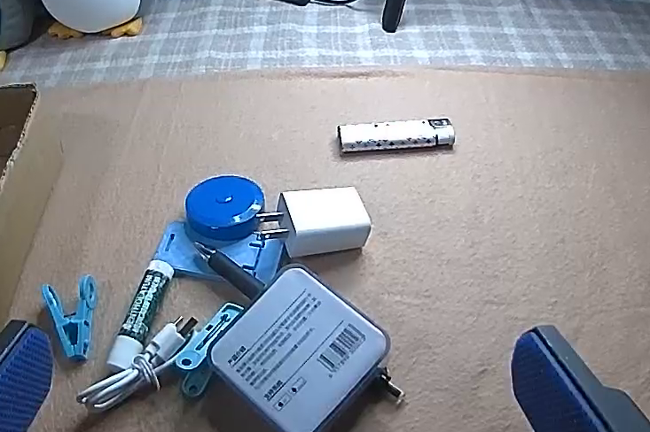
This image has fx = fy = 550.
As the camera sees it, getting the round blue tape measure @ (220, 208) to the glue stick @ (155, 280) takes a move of 3.4 cm to the left, 3.9 cm down and 3.1 cm back.
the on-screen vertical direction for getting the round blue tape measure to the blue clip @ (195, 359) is down
